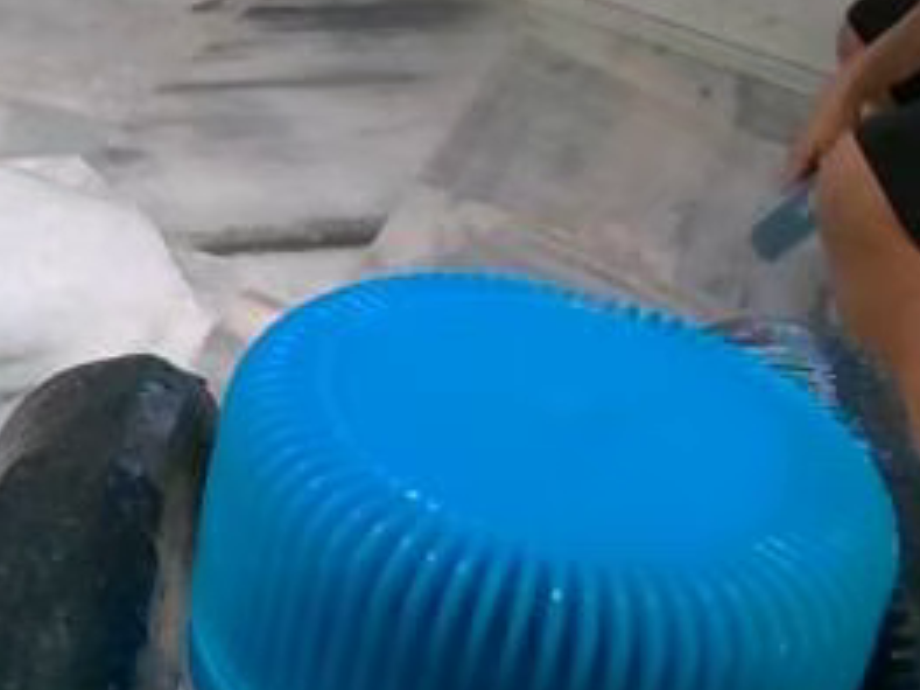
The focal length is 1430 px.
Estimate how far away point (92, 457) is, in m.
0.078
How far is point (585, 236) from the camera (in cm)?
152.6
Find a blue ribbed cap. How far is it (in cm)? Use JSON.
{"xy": [550, 565], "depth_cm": 5.6}
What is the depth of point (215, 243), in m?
1.387
